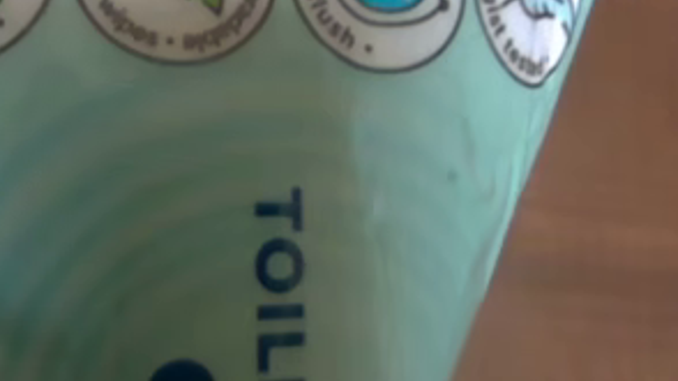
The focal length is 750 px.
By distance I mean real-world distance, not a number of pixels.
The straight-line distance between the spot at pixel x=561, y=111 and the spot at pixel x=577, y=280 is 0.036 metres.
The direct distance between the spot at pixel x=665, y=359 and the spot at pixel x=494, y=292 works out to 0.041 metres.
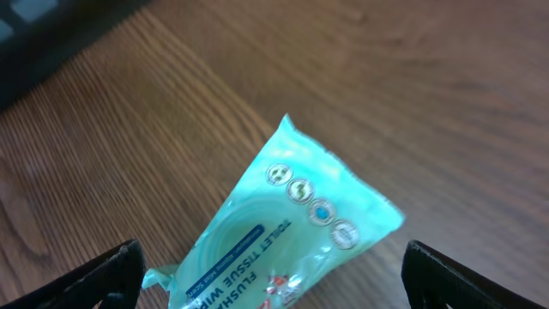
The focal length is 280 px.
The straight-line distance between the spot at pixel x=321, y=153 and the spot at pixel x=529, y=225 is 0.121 metres.
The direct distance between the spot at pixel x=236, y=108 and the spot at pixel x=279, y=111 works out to 0.032 metres.
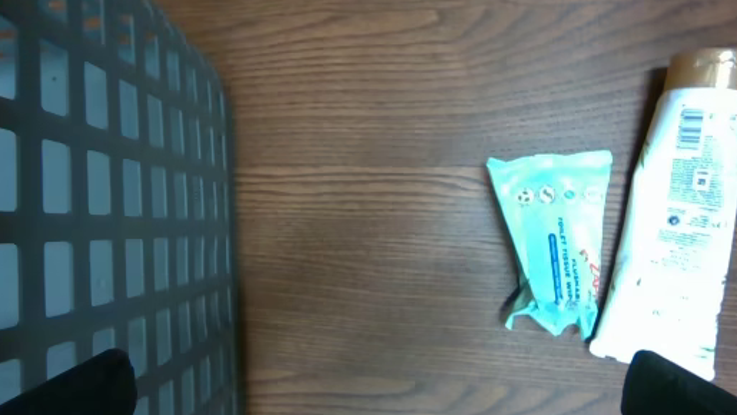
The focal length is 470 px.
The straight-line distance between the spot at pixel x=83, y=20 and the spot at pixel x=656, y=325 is 0.363 metres.
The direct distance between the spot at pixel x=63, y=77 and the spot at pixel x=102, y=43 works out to 0.034 metres.
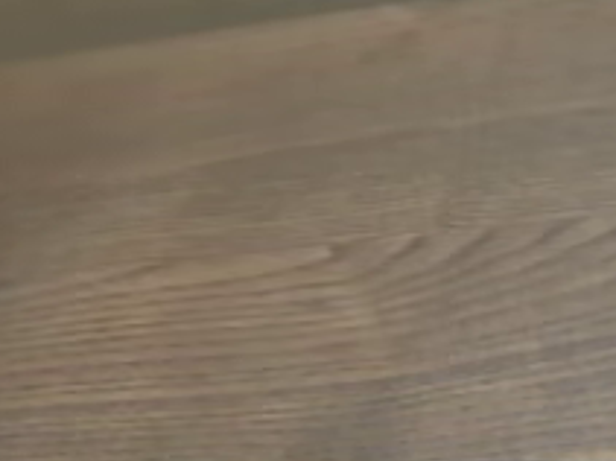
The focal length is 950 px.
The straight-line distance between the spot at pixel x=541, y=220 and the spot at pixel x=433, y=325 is 0.073 metres.
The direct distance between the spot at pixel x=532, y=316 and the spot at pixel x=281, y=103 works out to 0.228 metres.
